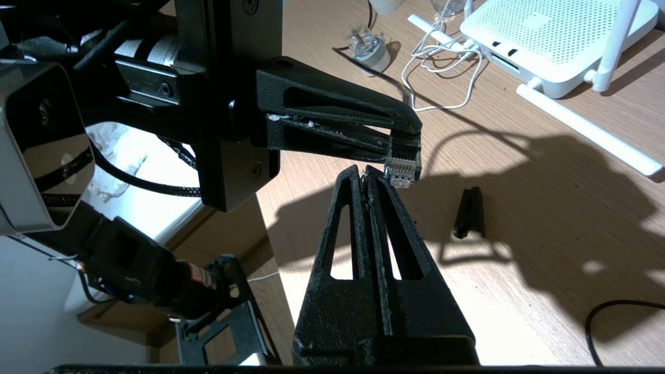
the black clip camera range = 36.4 centimetres
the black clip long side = 4.9 centimetres
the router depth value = 35.3 centimetres
